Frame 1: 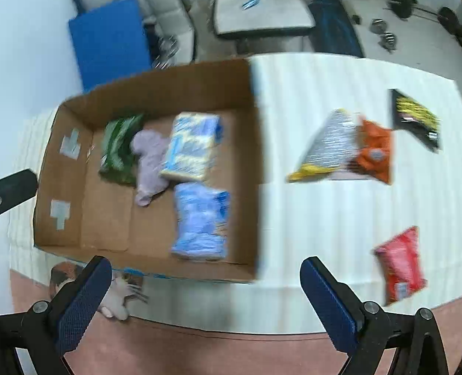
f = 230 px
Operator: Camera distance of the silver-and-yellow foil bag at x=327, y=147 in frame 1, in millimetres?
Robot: 300
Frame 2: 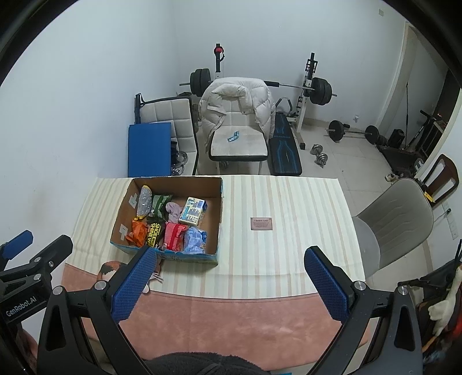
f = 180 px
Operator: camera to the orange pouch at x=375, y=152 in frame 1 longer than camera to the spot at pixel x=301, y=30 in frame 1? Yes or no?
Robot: no
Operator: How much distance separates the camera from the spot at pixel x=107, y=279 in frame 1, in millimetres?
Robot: 91
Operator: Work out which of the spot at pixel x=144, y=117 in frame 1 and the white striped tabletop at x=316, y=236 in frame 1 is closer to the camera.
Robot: white striped tabletop at x=316, y=236 in frame 1
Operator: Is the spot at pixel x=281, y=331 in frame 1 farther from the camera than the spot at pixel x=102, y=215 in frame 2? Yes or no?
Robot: no
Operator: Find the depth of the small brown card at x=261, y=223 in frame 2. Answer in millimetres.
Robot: 594
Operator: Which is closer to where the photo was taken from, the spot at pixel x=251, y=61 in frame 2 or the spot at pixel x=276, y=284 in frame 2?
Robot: spot at pixel x=276, y=284 in frame 2
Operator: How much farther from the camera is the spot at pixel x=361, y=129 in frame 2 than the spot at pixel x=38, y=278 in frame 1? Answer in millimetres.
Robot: 1796
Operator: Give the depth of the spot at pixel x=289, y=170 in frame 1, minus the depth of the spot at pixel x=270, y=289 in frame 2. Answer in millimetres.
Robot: -148
